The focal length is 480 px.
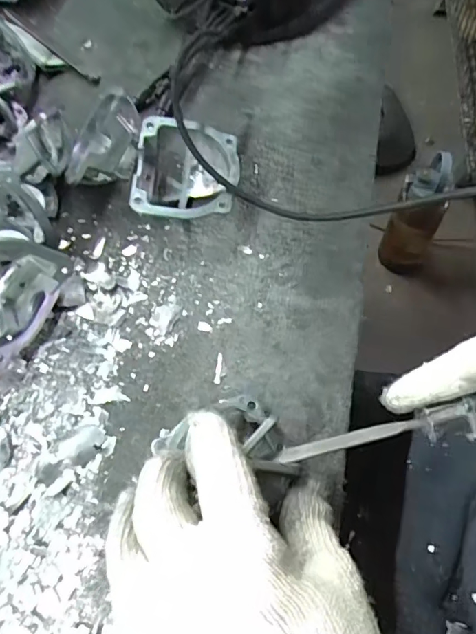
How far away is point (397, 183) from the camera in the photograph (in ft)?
5.074

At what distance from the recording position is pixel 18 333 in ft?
1.101

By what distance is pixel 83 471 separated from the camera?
0.992ft

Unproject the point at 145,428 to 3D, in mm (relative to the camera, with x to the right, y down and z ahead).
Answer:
(-61, 73, 315)

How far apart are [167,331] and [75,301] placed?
0.250 feet

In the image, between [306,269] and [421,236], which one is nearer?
[306,269]

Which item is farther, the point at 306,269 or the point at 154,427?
the point at 306,269

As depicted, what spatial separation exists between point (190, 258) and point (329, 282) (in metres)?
0.110

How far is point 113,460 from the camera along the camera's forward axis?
305 mm

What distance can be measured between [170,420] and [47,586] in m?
0.116

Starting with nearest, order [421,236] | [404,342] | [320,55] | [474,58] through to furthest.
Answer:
[320,55]
[421,236]
[404,342]
[474,58]

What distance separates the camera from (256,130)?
438mm

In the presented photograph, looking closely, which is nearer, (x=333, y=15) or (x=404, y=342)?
(x=333, y=15)

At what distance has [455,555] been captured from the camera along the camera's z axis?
34.6cm

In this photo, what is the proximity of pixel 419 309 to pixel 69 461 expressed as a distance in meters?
1.199

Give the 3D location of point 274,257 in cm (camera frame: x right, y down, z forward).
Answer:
(2.8, -4.6, 37.2)

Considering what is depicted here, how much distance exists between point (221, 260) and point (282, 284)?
52 millimetres

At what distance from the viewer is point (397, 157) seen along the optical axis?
1460 mm

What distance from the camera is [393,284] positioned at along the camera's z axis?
130.2 cm

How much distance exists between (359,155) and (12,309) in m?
0.309

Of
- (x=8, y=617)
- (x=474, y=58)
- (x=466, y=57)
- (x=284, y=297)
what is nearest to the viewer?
(x=8, y=617)

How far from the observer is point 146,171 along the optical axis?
38.3 centimetres

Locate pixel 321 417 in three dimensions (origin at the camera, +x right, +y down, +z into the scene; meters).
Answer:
(0.055, 0.066, 0.313)
